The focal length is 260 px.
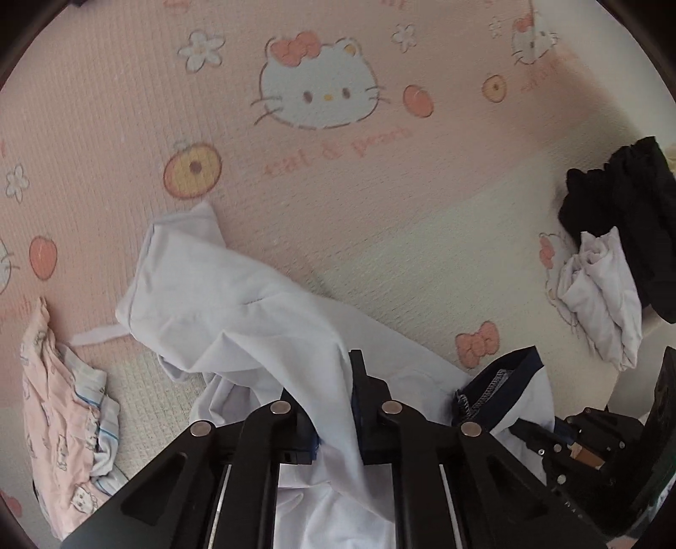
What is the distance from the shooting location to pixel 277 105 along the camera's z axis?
24.0 centimetres

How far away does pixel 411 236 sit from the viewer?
9.77 inches

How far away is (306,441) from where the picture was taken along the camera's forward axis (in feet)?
0.239

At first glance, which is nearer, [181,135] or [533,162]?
[181,135]

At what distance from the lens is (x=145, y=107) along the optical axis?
0.561 ft

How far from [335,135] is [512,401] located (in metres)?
0.325

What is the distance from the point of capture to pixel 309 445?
0.072 metres

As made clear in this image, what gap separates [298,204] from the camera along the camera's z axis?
25.0 cm

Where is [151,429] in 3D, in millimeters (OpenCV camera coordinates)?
(-162, 126, 161)

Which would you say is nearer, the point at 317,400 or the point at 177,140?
the point at 317,400

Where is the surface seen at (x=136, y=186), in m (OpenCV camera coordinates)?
(-0.215, -0.109, 0.206)

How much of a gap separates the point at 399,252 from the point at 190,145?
24.3cm

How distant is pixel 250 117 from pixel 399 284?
0.780ft

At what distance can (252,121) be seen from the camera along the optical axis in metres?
0.234

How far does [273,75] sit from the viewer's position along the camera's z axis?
21.9 cm

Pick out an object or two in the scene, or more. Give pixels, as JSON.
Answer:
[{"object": "crumpled pink printed garment", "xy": [54, 430]}, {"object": "black garment", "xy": [621, 202]}, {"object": "folded white garment", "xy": [600, 286]}]

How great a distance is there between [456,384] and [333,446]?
149 millimetres

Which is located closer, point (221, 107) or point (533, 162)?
point (221, 107)
